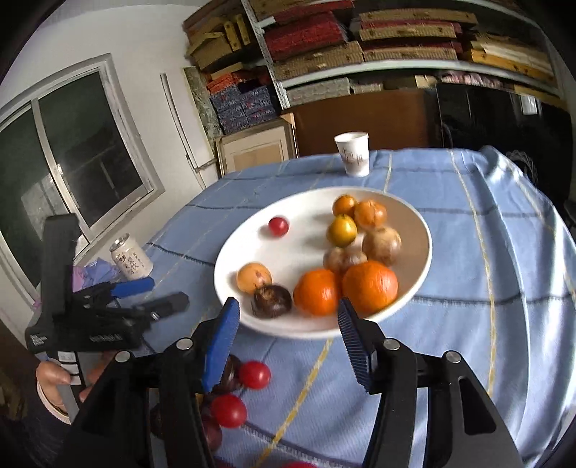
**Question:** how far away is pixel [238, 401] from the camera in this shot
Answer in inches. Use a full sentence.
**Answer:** In camera coordinates, pixel [238, 401] has a depth of 5.7 in.

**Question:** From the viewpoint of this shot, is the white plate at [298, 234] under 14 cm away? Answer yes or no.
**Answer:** no

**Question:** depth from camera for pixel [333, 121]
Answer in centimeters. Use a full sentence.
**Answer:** The estimated depth of pixel [333, 121] from the camera is 111.8 cm.

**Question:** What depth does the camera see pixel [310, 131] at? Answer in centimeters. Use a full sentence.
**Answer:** The depth of pixel [310, 131] is 121.7 cm.

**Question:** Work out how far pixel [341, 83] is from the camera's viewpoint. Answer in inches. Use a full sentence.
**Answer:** Pixel [341, 83] is at a depth of 39.7 in.

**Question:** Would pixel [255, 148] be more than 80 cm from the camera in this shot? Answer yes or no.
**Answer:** yes

